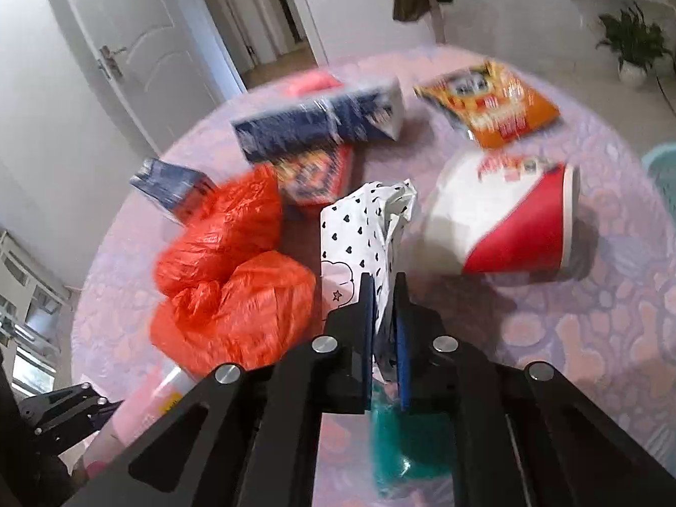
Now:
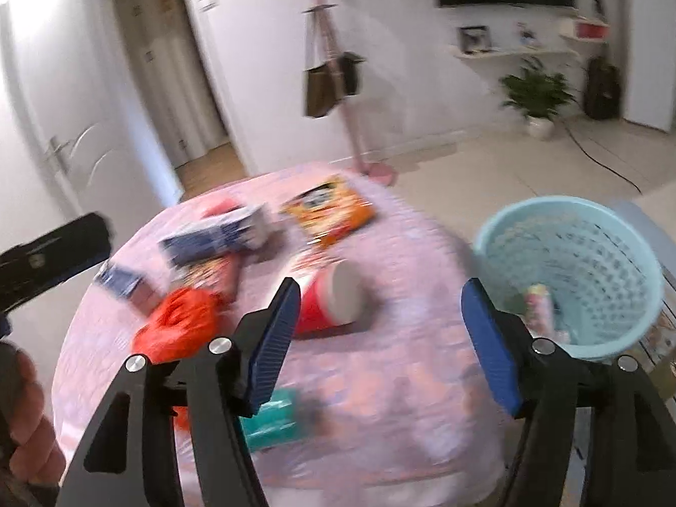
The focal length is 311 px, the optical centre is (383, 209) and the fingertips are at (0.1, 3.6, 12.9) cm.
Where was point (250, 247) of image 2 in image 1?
[386, 135]
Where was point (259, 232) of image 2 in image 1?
[394, 116]
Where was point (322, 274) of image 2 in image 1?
[555, 176]
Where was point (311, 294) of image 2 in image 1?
[538, 207]
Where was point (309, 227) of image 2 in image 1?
[468, 119]
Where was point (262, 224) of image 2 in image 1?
[399, 106]
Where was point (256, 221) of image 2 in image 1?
[393, 99]
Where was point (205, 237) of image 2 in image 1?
[310, 118]
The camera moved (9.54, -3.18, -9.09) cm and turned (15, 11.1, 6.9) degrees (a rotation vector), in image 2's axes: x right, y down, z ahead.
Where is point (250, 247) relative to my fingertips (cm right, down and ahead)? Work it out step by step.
Same point in image 1: (386, 135)
Lens distortion: too large to triangulate
Estimated depth ≈ 29.8 cm
Right of the camera ≈ -13.7 cm
Down from the camera ≈ 3.9 cm
Offset = (right, down, depth) - fingertips = (-13.7, 3.9, 29.8) - (0.1, 3.6, 12.9) = (-13.8, 0.3, 16.9) cm
Is that point where the fingertips would close? no
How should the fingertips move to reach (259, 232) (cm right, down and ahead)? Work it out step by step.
Same point in image 1: (394, 116)
Lens distortion: too large to triangulate
Estimated depth ≈ 30.7 cm
Right of the camera ≈ -13.1 cm
Down from the camera ≈ 2.3 cm
Offset = (right, down, depth) - fingertips = (-13.1, 2.3, 30.7) - (0.1, 3.6, 12.9) = (-13.2, -1.3, 17.8) cm
Is that point where the fingertips would close? no
